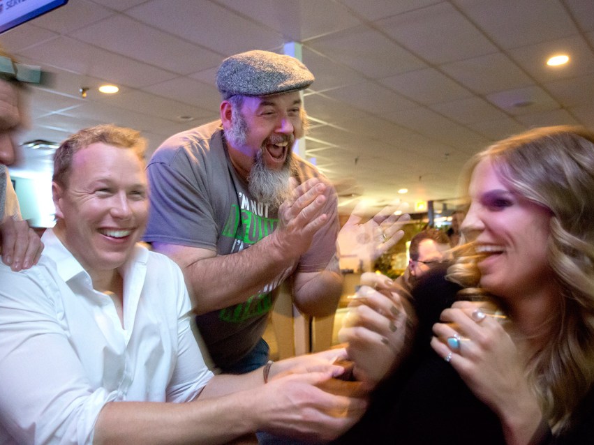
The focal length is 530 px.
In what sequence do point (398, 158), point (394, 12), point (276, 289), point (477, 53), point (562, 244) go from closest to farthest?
point (562, 244)
point (276, 289)
point (394, 12)
point (477, 53)
point (398, 158)

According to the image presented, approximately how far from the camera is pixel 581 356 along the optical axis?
1236mm

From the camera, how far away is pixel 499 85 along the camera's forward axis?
18.7 ft

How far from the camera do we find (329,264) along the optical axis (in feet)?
6.95

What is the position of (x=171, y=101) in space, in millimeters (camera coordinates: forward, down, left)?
(5913, -1355, 1407)

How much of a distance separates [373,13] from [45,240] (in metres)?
3.34

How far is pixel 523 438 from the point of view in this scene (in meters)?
1.10

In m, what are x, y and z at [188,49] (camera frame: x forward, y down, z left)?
(4.44, -1.45, 0.92)

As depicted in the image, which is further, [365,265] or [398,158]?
[398,158]

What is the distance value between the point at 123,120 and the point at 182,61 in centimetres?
230

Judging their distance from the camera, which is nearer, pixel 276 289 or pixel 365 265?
pixel 365 265

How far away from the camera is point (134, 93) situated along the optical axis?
5586 mm

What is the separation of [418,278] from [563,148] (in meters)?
0.54

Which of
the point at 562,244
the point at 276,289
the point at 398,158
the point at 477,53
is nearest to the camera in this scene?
the point at 562,244

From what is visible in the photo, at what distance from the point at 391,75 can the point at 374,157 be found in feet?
13.3

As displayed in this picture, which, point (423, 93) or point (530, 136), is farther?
point (423, 93)

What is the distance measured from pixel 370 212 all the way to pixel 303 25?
2.91 metres

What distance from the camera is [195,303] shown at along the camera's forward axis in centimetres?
172

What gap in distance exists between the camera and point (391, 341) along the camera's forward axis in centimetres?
134

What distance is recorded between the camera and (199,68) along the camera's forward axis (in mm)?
4876

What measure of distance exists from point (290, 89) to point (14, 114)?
977mm

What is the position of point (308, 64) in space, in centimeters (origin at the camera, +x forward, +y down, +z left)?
(495, -146, -10)

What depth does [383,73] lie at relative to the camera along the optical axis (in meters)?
5.21
